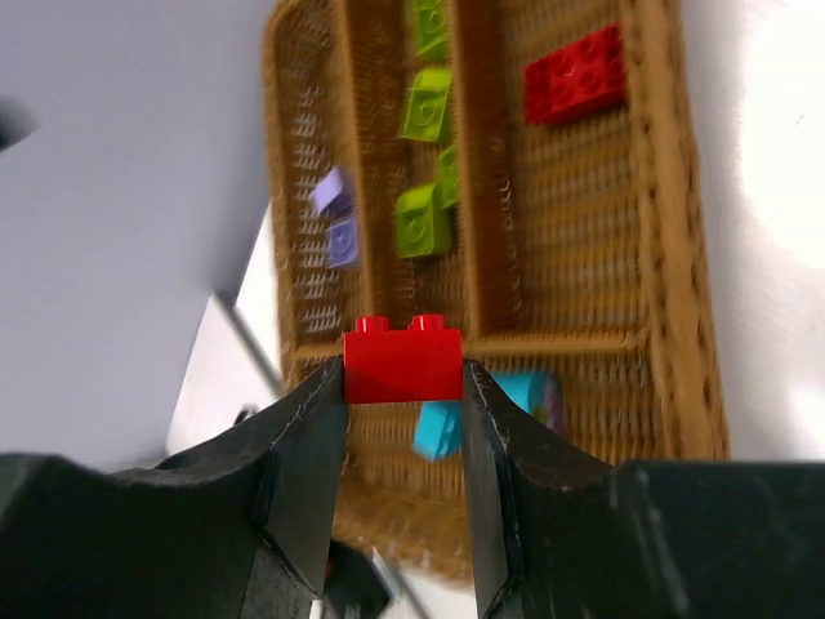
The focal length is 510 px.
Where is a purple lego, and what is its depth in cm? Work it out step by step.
Position in the image: (342, 235)
Edge pixels: (342, 218), (342, 266)
Size in pixels = 266 − 218 = 48 px
True size ≈ 3.7 cm
Depth = focal length × true size / size in pixels = 510 × 3.7 / 48 = 39.3 cm
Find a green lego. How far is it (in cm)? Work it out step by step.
Position in the image: (426, 235)
Edge pixels: (418, 187), (425, 255)
Size in pixels = √((425 − 418)² + (255 − 187)²) = 68 px
True size ≈ 4.4 cm
Depth = focal length × true size / size in pixels = 510 × 4.4 / 68 = 33.0 cm
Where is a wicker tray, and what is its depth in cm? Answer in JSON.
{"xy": [574, 276], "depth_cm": 27.3}
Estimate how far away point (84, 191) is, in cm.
45.0
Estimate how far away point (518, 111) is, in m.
0.293
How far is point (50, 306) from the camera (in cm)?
49.5
